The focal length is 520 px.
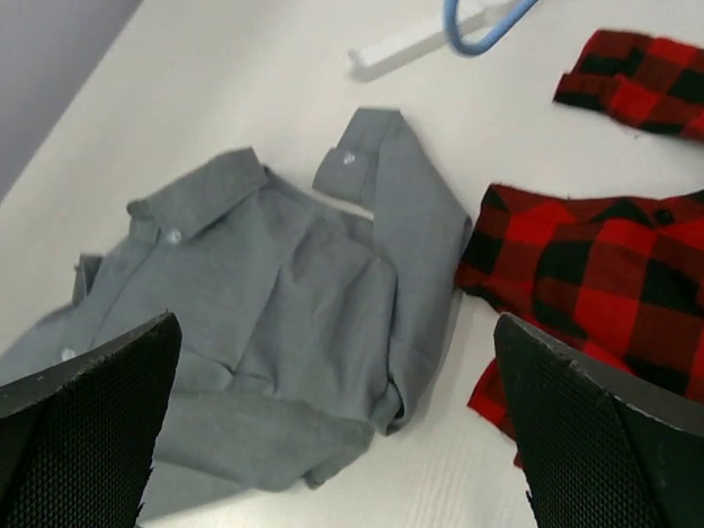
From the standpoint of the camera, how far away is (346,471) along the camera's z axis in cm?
40.1

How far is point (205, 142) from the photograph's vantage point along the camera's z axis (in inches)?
24.54

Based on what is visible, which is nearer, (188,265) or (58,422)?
(58,422)

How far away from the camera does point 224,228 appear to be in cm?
45.7

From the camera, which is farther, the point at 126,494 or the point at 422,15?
the point at 422,15

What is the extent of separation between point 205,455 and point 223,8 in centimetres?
62.9

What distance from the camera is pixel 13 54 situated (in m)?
0.740

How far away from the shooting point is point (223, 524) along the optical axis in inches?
16.25

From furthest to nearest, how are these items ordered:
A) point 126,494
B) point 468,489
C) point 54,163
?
1. point 54,163
2. point 468,489
3. point 126,494

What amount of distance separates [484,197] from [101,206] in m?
0.465

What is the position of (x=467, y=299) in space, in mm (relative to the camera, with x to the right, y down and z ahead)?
(96, 29, 430)

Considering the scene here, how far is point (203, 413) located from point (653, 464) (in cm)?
39.9

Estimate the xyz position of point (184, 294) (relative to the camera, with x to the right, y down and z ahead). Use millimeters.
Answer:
(-142, 25, 434)

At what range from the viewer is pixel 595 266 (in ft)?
1.254

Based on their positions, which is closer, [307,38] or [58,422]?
[58,422]

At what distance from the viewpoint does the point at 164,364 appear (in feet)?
0.443

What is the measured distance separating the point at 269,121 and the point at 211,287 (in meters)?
0.252

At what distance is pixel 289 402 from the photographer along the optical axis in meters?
0.415

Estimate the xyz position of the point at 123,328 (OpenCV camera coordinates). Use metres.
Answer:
(-0.188, 0.053, 0.420)

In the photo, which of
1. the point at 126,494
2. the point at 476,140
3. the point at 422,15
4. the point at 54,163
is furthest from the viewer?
the point at 54,163

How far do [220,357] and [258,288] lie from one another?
0.065m

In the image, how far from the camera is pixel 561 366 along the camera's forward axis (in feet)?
0.346

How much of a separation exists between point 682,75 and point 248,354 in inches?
17.77
